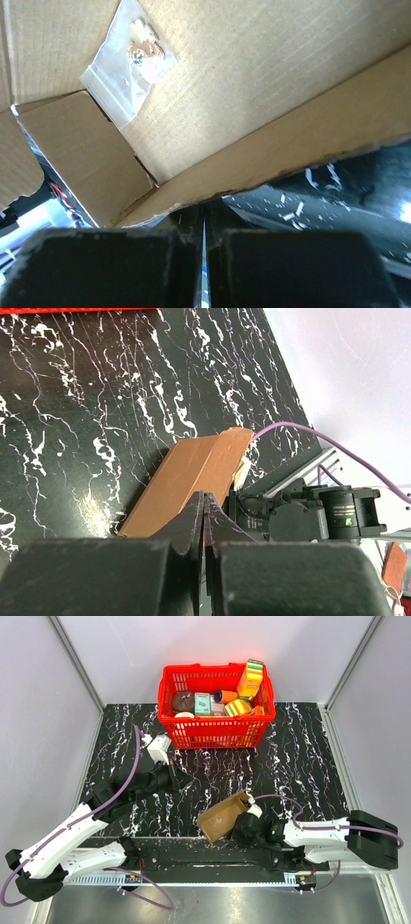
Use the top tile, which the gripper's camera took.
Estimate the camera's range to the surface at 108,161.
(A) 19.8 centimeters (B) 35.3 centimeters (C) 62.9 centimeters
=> A
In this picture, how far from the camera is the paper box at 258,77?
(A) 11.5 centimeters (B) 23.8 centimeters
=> A
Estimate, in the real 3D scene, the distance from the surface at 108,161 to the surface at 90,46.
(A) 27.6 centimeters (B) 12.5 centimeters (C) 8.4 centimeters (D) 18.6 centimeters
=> C
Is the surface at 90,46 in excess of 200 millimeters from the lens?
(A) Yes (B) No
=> B
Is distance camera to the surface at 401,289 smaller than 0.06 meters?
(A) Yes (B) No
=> B
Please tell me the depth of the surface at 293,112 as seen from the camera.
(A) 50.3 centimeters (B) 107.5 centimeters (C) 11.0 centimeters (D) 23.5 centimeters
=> C
